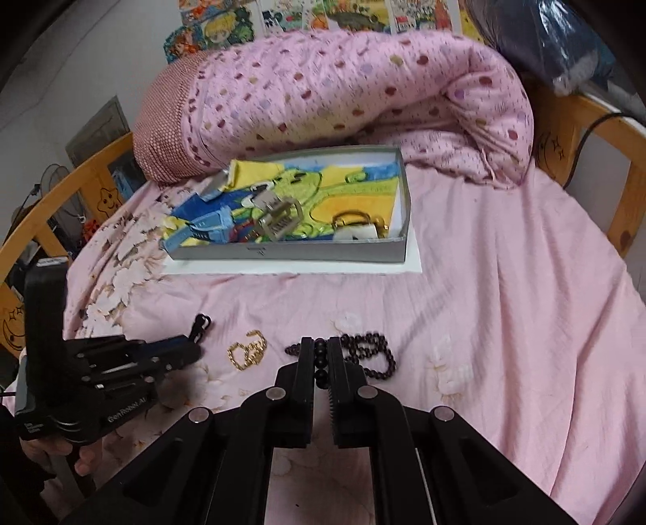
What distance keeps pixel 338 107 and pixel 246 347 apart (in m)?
0.369

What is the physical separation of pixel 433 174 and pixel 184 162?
0.544 meters

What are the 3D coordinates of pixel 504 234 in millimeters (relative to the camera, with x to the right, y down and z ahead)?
(223, -56, 233)

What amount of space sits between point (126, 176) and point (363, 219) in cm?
188.2

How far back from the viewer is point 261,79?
349mm

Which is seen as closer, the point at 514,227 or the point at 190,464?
the point at 190,464

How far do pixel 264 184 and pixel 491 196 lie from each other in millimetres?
391

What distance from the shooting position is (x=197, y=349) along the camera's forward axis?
0.657 ft

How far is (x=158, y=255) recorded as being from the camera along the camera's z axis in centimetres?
36.2

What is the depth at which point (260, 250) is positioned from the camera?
280 mm

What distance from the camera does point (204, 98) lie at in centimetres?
39.3

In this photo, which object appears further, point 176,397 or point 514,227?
point 514,227

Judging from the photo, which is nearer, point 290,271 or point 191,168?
point 290,271

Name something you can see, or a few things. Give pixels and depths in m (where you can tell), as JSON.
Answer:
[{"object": "dark bead string", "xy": [374, 355]}, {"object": "box", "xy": [291, 255], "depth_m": 0.278}]

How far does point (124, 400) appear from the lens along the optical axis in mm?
105

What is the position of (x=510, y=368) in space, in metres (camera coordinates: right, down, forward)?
(0.150, 0.068, 0.142)

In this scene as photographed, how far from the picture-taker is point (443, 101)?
304mm

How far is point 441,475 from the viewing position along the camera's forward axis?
4.0cm
